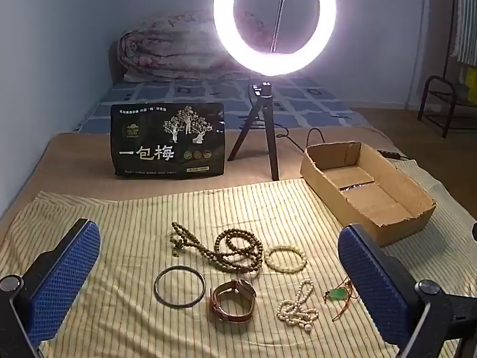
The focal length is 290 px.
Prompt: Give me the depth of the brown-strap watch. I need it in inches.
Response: about 13.3 in

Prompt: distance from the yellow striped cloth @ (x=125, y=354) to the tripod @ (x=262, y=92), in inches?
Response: about 20.1 in

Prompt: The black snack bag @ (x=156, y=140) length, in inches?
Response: about 9.2 in

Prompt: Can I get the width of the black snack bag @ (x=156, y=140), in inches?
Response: about 6.1 in

